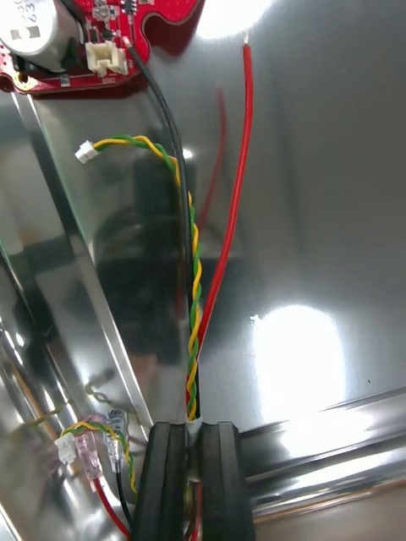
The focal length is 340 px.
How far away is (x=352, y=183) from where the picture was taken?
115mm

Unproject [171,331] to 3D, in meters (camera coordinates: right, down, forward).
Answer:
(-0.009, 0.023, 0.126)

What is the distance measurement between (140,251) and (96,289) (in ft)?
0.07

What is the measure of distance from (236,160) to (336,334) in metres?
0.08

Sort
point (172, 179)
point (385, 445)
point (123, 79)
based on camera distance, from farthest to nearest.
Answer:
1. point (385, 445)
2. point (172, 179)
3. point (123, 79)

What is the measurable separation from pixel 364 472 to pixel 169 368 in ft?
0.33

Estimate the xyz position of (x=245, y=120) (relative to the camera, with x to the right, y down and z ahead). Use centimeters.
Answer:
(1.6, -4.8, 10.7)

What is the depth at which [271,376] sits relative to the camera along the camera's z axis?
134mm

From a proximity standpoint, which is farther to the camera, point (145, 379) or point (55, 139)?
point (145, 379)

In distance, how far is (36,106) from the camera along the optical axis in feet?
0.33

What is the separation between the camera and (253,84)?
105 millimetres

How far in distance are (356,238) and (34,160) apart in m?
0.11

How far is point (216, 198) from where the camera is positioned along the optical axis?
0.372ft

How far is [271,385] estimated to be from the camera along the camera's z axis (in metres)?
0.14

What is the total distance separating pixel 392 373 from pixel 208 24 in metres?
0.15

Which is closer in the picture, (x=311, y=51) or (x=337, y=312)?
(x=311, y=51)

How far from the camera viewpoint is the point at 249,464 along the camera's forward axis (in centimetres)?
14.5

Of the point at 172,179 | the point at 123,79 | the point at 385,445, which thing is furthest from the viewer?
the point at 385,445

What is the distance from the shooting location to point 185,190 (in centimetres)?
10.7

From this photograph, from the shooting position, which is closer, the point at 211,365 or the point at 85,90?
the point at 85,90

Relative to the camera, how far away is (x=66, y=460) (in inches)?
5.18

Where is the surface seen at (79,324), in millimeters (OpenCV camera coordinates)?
(-43, 20, 123)
